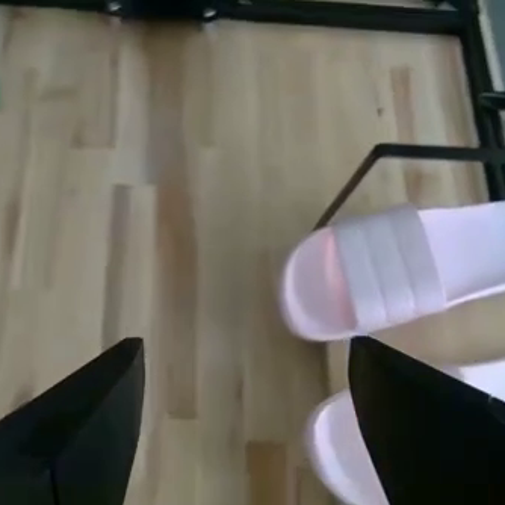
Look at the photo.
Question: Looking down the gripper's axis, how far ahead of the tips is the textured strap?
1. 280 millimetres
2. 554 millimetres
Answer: 1

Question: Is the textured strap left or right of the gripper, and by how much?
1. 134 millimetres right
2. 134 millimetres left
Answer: 1

